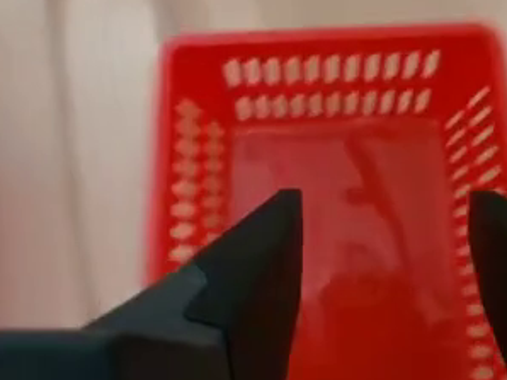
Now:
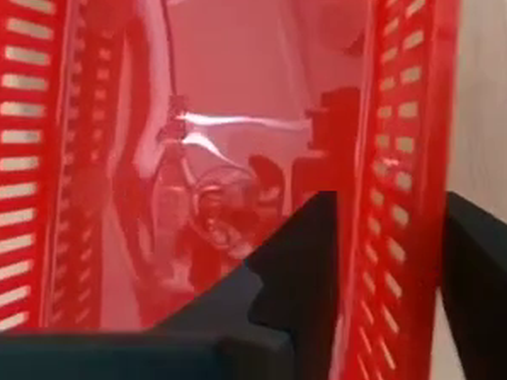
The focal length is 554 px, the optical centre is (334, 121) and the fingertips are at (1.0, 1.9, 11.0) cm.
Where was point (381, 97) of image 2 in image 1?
[455, 185]
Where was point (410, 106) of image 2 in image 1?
[486, 180]
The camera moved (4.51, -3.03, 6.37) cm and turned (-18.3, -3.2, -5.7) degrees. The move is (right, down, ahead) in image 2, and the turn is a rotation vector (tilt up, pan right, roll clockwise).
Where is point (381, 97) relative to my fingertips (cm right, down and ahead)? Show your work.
In image 1: (455, 185)
Lens distortion: small
With the camera's turn undone = (455, 185) rotated by (18.3, 3.2, 5.7) degrees = (491, 20)
Disparity in x = 491 - 381 = 110 px
Pixels from centre = 491 - 334 = 157 px
Depth = (focal length * move right - pixels from centre * move ahead) / disparity = (554 * 4.51 - 157 * 6.37) / 110 = (2498.54 - 1000.09) / 110 = 1498.45 / 110 = 13.6 cm
Right of the camera = (x - centre x) * depth / focal length = (381 - 334) * 13.6 / 554 = 1.2 cm
Down from the camera = (y - centre y) * depth / focal length = (97 - 121) * 13.6 / 554 = -0.6 cm
Offset = (right, down, depth) - fingertips = (1.2, -0.6, 13.6) - (1.0, 1.9, 11.0) = (0.2, -2.5, 2.6) cm
If I closed now, would that point be between the fingertips? no
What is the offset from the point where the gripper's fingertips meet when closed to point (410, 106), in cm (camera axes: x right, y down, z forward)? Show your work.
In image 1: (486, 180)
Lens distortion: small
With the camera's turn undone = (486, 180) rotated by (18.3, 3.2, 5.7) degrees = (524, 18)
Disparity in x = 524 - 410 = 114 px
Pixels from centre = 524 - 334 = 190 px
Depth = (focal length * move right - pixels from centre * move ahead) / disparity = (554 * 4.51 - 190 * 6.37) / 114 = (2498.54 - 1210.3) / 114 = 1288.24 / 114 = 11.3 cm
Right of the camera = (x - centre x) * depth / focal length = (410 - 334) * 11.3 / 554 = 1.6 cm
Down from the camera = (y - centre y) * depth / focal length = (106 - 121) * 11.3 / 554 = -0.3 cm
Offset = (right, down, depth) - fingertips = (1.6, -0.3, 11.3) - (1.0, 1.9, 11.0) = (0.6, -2.2, 0.3) cm
If I closed now, would that point be between the fingertips? no
